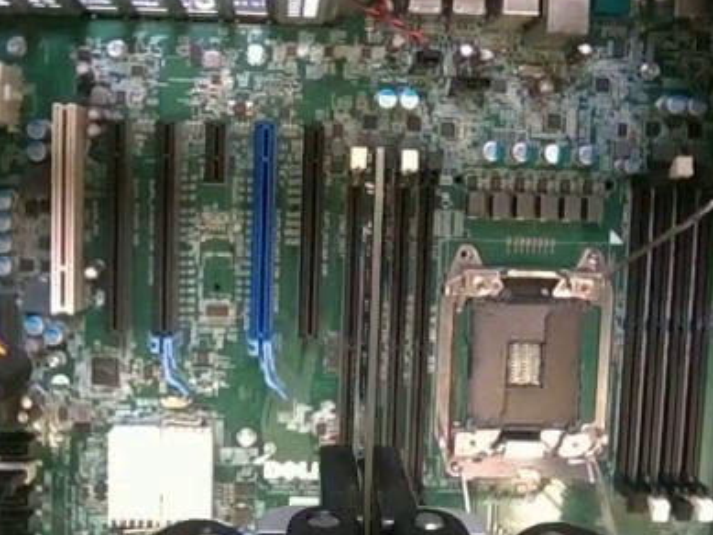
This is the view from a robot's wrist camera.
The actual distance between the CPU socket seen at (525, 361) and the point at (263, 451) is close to 12.2 centimetres.
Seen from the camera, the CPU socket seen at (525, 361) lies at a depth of 32.3 centimetres.
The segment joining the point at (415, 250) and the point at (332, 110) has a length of 6.9 centimetres.
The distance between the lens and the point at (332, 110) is 30.7 centimetres.
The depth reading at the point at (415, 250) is 31.4 centimetres.
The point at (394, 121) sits 31.0 centimetres from the camera.
